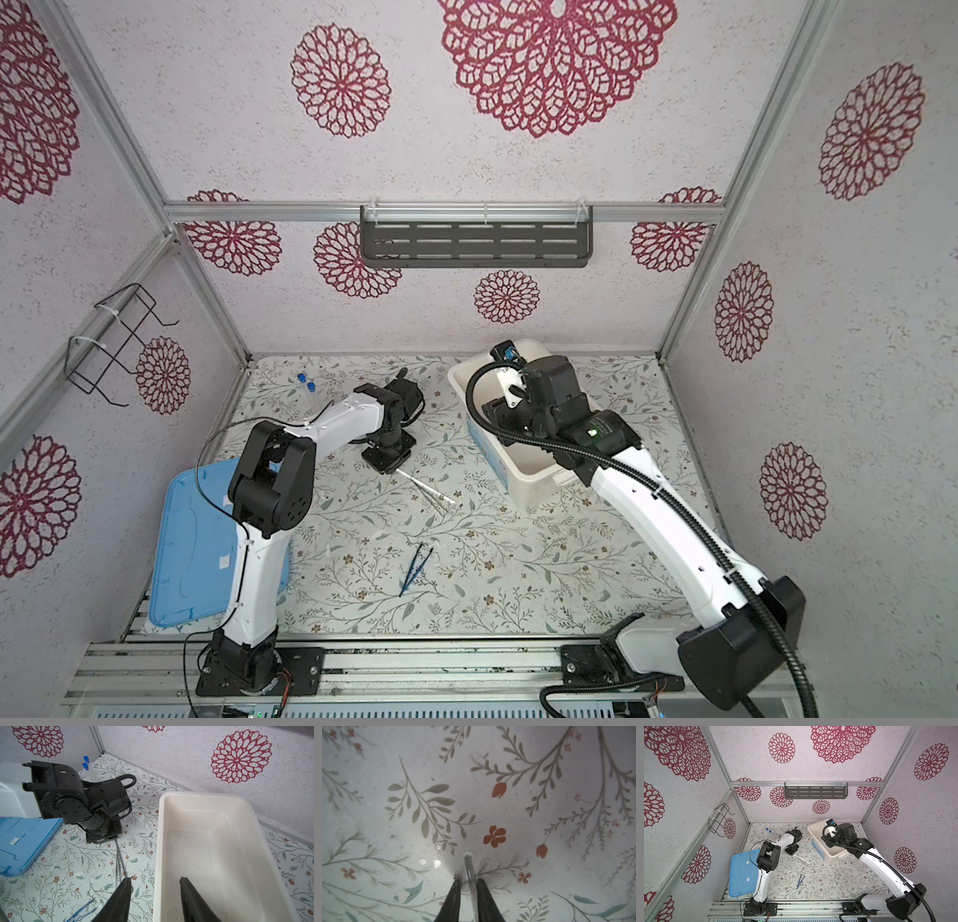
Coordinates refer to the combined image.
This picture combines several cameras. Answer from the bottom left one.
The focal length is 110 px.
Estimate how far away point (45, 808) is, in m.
0.163
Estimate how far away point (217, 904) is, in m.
0.324
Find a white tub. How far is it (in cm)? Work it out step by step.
Position in the image: (159, 845)
Edge pixels: (156, 856), (272, 856)
Span in the image = 272 - 156 = 116 px
Physical span: about 23.6 cm
Distance = focal length * physical span / span in the image = 110 * 23.6 / 116 = 22.4 cm
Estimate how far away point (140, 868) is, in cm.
37.2
